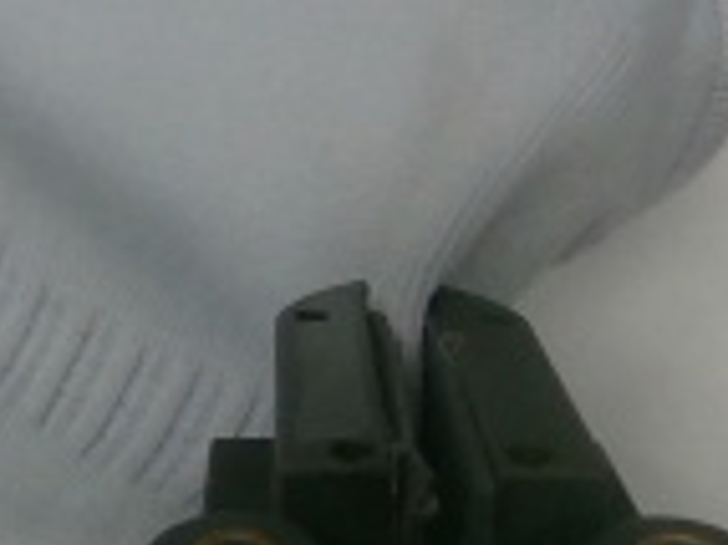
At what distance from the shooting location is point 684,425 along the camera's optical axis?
6.53 inches

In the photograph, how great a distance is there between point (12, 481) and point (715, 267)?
0.367ft

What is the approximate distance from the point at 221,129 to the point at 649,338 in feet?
0.24

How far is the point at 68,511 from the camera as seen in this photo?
0.450 ft

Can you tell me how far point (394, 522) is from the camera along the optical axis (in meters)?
0.08

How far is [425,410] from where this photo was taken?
10.3 cm

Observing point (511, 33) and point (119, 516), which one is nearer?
point (119, 516)

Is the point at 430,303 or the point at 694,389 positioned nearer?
the point at 430,303

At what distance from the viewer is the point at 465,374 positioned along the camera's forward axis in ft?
0.31

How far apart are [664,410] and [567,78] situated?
0.05 m

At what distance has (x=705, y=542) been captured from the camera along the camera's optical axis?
0.246 ft

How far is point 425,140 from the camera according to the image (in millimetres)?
156

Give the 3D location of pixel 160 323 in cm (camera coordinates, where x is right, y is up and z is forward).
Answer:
(-2.8, -0.7, 15.0)

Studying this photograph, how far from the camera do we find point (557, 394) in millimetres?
91

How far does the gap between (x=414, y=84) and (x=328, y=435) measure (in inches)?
3.52

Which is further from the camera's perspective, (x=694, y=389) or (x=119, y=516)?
(x=694, y=389)

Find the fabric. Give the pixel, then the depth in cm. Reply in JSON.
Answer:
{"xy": [618, 150], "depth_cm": 15.3}

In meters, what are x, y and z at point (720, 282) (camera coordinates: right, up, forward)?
(0.055, -0.002, 0.178)
